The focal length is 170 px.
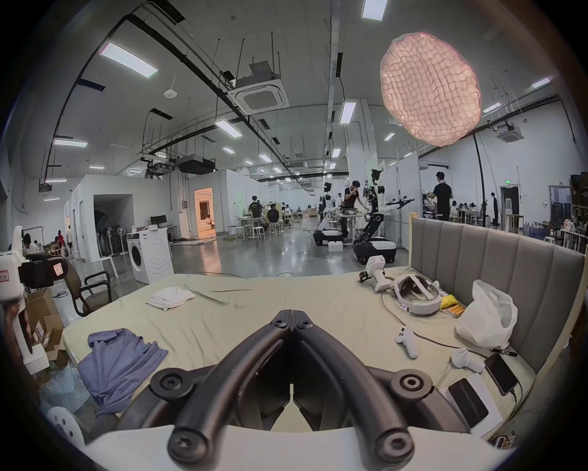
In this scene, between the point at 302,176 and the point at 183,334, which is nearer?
the point at 183,334

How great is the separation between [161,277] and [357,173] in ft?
21.129

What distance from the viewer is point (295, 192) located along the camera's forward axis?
25.143ft

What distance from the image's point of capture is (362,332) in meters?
0.543

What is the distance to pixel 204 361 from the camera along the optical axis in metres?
0.417

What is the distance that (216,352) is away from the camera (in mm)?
469

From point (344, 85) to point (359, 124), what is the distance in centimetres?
165.0

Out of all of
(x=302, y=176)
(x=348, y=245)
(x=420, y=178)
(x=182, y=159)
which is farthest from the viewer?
(x=302, y=176)

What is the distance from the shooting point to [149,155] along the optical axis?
15.770ft

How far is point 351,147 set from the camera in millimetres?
5726

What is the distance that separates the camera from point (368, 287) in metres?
0.895

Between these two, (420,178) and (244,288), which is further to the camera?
(420,178)

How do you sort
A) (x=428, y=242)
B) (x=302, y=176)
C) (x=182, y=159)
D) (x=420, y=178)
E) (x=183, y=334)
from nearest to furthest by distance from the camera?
(x=183, y=334), (x=428, y=242), (x=420, y=178), (x=182, y=159), (x=302, y=176)

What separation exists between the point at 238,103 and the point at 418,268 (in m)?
3.957

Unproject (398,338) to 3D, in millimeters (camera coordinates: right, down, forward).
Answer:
(353, 347, 450)

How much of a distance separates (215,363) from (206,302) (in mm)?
461

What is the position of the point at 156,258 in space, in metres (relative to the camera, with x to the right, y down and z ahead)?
(-2.217, 0.370, 2.214)

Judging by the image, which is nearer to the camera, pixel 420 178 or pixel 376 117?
pixel 420 178

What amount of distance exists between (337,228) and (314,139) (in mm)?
5617

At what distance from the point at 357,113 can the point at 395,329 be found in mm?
7289

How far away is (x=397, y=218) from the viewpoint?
3.365 metres

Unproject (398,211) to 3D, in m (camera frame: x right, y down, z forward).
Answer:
(2.225, -0.522, 3.270)

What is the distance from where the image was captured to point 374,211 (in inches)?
102.69
